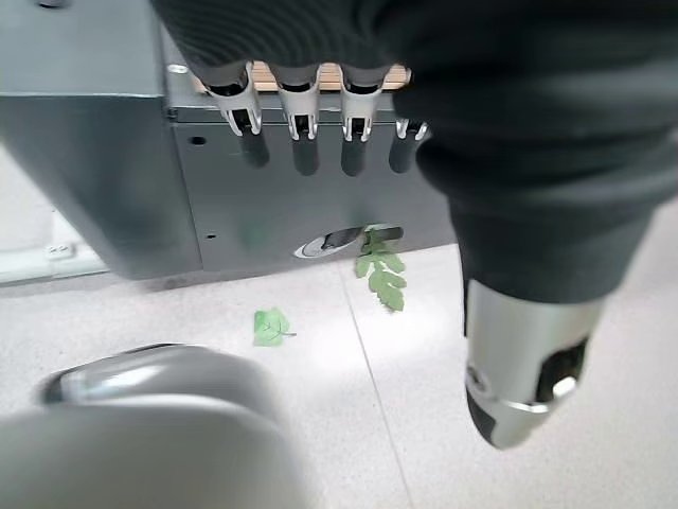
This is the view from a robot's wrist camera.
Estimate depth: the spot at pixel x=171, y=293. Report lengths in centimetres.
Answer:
Roughly 62.5cm
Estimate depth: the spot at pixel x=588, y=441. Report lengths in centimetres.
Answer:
Roughly 68.3cm
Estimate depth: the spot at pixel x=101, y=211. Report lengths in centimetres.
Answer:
Roughly 35.7cm
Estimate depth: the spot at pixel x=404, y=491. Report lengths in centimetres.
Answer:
Roughly 57.6cm
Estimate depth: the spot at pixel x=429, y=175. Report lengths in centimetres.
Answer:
Roughly 7.1cm
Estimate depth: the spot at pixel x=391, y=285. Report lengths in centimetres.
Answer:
Roughly 73.5cm
